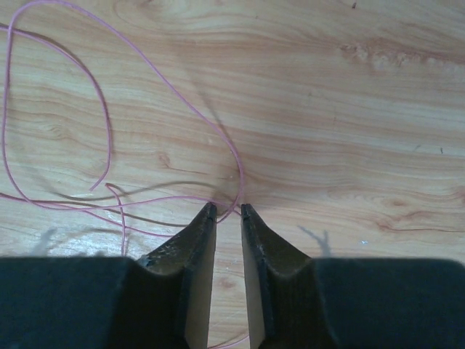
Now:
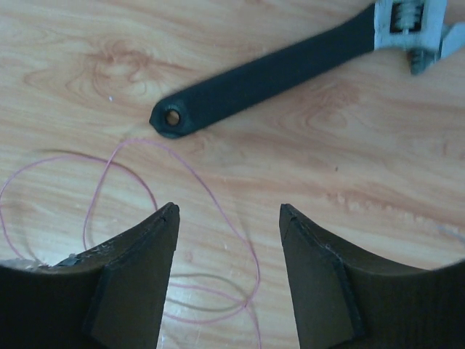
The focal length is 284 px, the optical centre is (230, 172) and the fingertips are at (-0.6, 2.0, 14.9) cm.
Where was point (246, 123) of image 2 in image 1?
out of view
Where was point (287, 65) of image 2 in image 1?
out of view
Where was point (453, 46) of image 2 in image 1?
out of view
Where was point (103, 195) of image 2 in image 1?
[37, 84]
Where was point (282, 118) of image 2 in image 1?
out of view
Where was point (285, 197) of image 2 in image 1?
[279, 58]
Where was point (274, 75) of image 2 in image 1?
out of view
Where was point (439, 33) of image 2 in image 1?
out of view
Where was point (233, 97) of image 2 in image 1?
out of view
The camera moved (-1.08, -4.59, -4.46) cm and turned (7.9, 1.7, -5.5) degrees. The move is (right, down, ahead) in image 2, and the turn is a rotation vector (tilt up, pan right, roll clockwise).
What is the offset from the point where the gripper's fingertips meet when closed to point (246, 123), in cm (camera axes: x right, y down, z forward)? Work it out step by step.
Match in image 1: out of view, so can't triangulate
Depth ≈ 16.7 cm
Right of the camera = (x − centre x) × depth / focal length = (246 − 230) × 16.7 / 284 = 0.9 cm
Down from the camera = (y − centre y) × depth / focal length = (123 − 172) × 16.7 / 284 = -2.9 cm
Offset = (right, down, depth) − fingertips = (0.9, -2.9, 16.7) − (-0.6, 2.0, 14.9) = (1.5, -4.9, 1.8) cm
Would the fingertips close on that exact spot? no
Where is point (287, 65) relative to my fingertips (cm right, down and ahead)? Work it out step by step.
Match in image 1: out of view, so can't triangulate
Depth ≈ 15.3 cm
Right of the camera = (x − centre x) × depth / focal length = (287 − 230) × 15.3 / 284 = 3.1 cm
Down from the camera = (y − centre y) × depth / focal length = (65 − 172) × 15.3 / 284 = -5.8 cm
Offset = (right, down, depth) − fingertips = (3.1, -5.8, 15.3) − (-0.6, 2.0, 14.9) = (3.7, -7.8, 0.4) cm
Would the fingertips close on that exact spot? no
